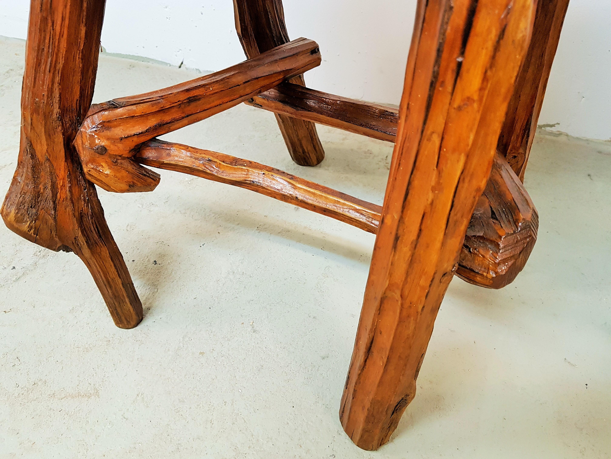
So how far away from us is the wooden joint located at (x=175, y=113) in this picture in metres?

0.82 metres from the camera.

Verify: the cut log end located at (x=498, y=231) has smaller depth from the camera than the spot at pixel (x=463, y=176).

no

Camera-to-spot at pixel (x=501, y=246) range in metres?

Somewhere near 0.67 metres.

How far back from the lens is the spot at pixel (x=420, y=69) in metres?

Looks like 0.56 metres.

